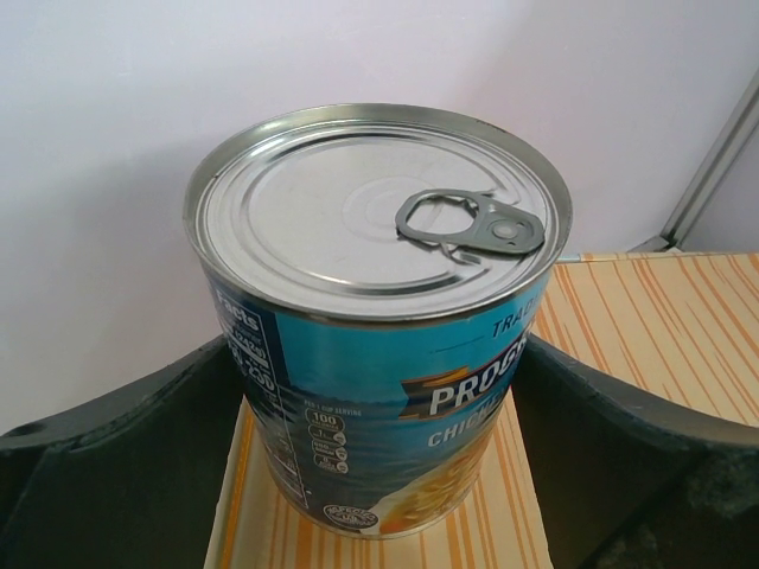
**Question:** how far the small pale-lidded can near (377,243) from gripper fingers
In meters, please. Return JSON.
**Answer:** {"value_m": 0.064}

